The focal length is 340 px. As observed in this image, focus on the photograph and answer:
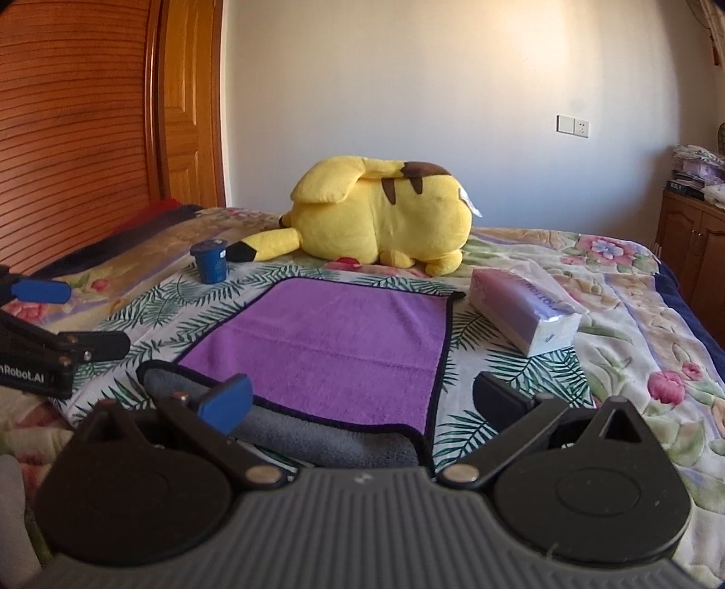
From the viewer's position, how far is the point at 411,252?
0.65m

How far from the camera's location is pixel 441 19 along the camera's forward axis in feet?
3.76

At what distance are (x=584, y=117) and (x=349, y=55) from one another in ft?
3.85

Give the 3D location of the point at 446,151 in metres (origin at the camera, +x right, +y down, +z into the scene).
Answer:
(0.383, -0.692, 1.441)

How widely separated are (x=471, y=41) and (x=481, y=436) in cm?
164.1

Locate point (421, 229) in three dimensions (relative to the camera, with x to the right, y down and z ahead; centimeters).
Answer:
(10.6, -12.9, 62.0)

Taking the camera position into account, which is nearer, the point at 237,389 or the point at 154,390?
the point at 237,389

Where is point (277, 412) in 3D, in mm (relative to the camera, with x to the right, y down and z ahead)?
(-75, 98, 270)

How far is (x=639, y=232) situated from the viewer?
49.58 inches

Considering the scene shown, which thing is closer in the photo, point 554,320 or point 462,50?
point 554,320

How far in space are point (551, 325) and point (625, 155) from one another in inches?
58.75

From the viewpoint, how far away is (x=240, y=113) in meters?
1.63

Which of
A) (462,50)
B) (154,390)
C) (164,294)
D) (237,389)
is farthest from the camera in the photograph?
(462,50)

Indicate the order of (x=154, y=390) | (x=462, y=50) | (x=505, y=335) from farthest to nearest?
(x=462, y=50), (x=505, y=335), (x=154, y=390)

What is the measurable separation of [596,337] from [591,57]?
150.8 cm

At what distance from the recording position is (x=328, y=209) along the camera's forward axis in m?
0.64

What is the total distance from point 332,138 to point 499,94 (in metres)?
0.85

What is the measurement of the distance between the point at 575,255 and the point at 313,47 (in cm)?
156.2

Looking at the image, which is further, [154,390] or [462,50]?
[462,50]

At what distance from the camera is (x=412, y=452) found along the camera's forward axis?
0.722 feet

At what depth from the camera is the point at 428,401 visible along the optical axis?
0.30m

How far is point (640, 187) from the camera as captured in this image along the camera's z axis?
3.833 feet

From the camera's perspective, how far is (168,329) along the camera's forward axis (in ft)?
1.32
